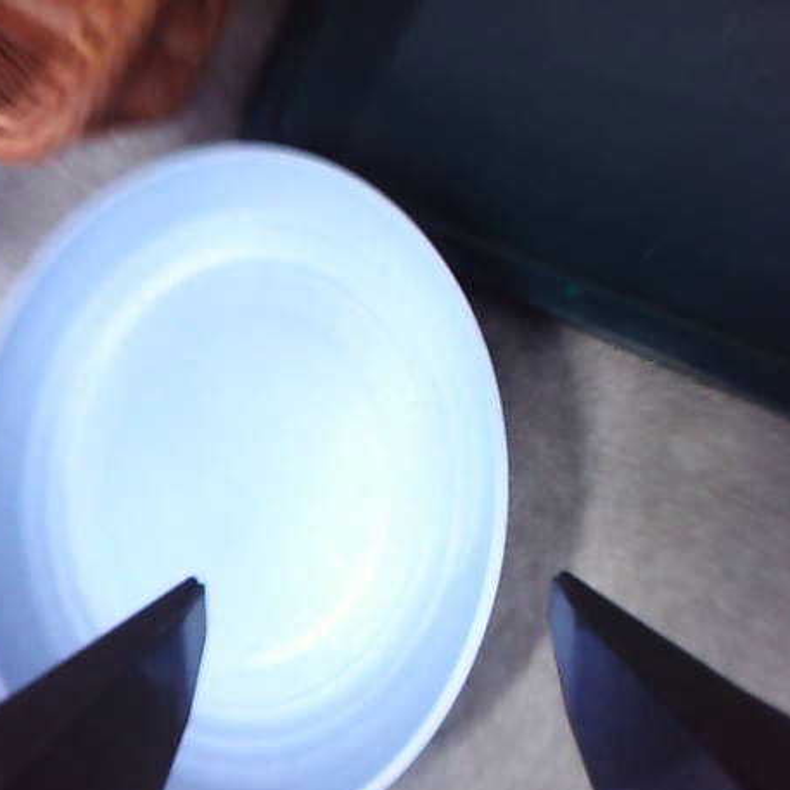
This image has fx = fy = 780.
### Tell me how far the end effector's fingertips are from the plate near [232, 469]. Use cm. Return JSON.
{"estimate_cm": 13.2}

